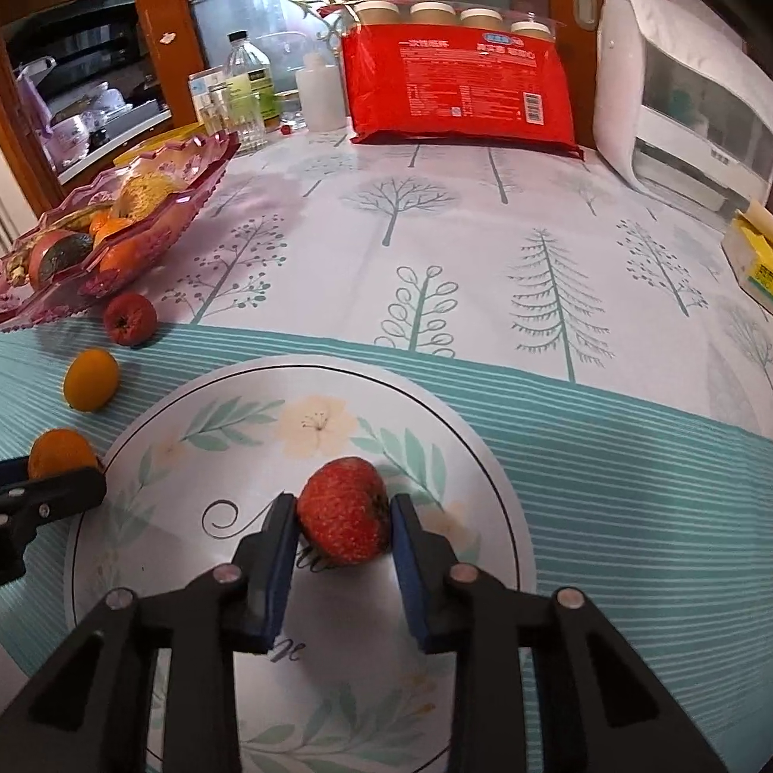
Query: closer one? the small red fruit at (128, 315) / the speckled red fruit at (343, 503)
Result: the speckled red fruit
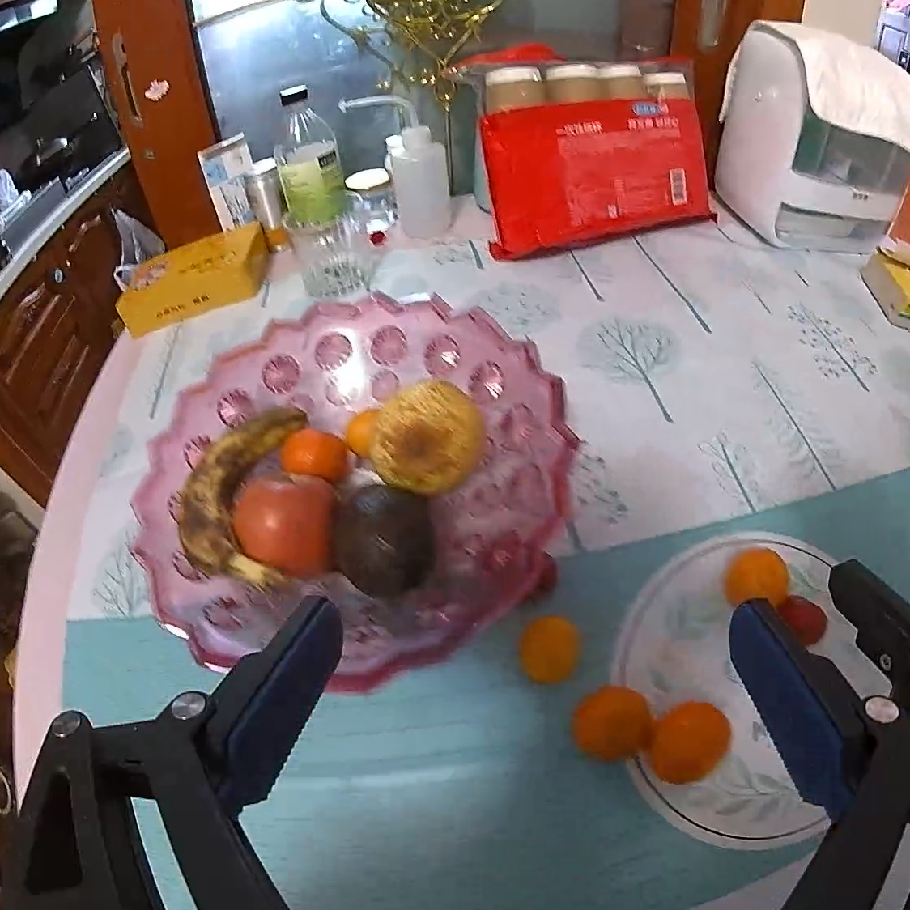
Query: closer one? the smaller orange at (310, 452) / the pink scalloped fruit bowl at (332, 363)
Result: the smaller orange
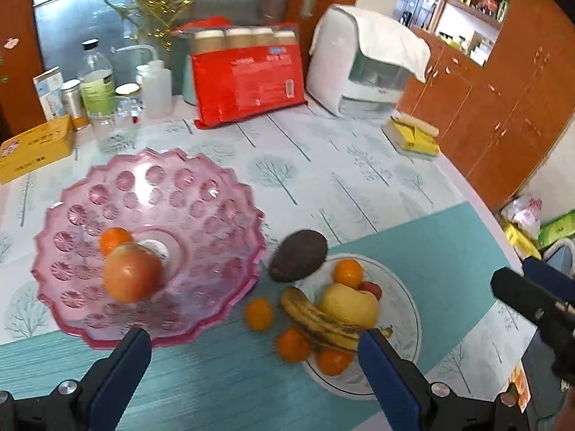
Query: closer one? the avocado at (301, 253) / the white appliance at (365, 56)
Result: the avocado
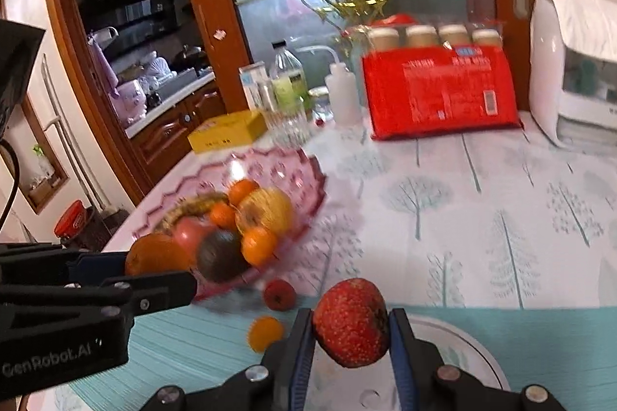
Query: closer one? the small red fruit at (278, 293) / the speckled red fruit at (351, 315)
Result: the speckled red fruit
